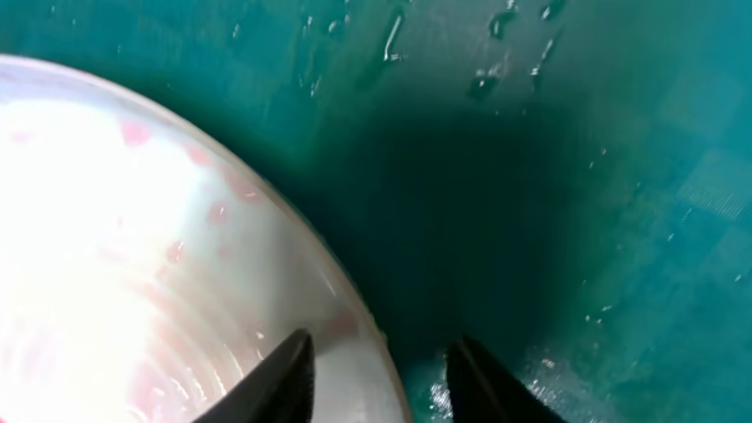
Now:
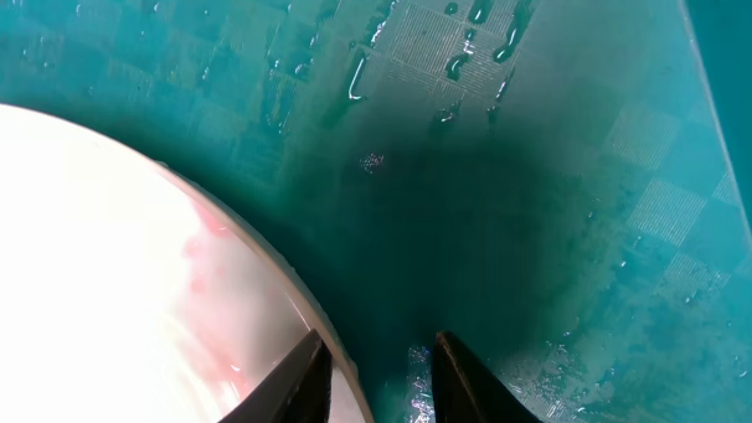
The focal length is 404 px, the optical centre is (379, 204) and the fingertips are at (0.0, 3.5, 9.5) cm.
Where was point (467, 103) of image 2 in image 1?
[509, 64]
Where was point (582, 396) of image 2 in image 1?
[618, 374]
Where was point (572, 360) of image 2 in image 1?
[610, 336]
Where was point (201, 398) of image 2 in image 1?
[225, 361]
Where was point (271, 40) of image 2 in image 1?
out of view
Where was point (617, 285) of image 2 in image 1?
[662, 260]
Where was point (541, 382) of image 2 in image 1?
[575, 358]
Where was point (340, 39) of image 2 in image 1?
out of view
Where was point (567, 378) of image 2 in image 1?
[603, 355]
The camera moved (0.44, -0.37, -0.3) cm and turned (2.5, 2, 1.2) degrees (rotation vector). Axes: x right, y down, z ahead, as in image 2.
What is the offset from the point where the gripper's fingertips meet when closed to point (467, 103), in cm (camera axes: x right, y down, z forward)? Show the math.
In image 1: (509, 64)
Lens distortion: small
Without the rotation = (509, 64) rotated by (-2.5, -2, -1.2) degrees = (489, 82)
Parallax in x = 489 - 467 = 22 px
Pixels from centre = 489 - 379 = 110 px
Depth = (focal length · move right - pixels from centre · move ahead) / parallax = (404 · 0.44 - 110 · (-0.3)) / 22 = (177.76 - (-33)) / 22 = 210.76 / 22 = 9.6 cm
Right of the camera = (x - centre x) · depth / focal length = (467 - 379) · 9.6 / 404 = 2.1 cm
Down from the camera = (y - centre y) · depth / focal length = (103 - 204) · 9.6 / 404 = -2.4 cm
Offset = (right, down, depth) - fingertips = (2.1, -2.4, 9.6) - (0.0, 3.5, 9.5) = (2.1, -5.9, 0.1) cm
Would the fingertips close on that exact spot? no
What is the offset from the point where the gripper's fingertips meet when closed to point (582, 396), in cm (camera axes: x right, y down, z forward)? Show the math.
In image 1: (618, 374)
Lens distortion: small
Without the rotation = (618, 374) rotated by (-2.5, -2, -1.2) degrees = (607, 387)
Parallax in x = 607 - 582 = 25 px
Pixels from centre = 607 - 379 = 228 px
Depth = (focal length · move right - pixels from centre · move ahead) / parallax = (404 · 0.44 - 228 · (-0.3)) / 25 = (177.76 - (-68.4)) / 25 = 246.16 / 25 = 9.8 cm
Right of the camera = (x - centre x) · depth / focal length = (582 - 379) · 9.8 / 404 = 4.9 cm
Down from the camera = (y - centre y) · depth / focal length = (396 - 204) · 9.8 / 404 = 4.7 cm
Offset = (right, down, depth) - fingertips = (4.9, 4.7, 9.8) - (0.0, 3.5, 9.5) = (4.9, 1.2, 0.3) cm
Would the fingertips close on that exact spot? no
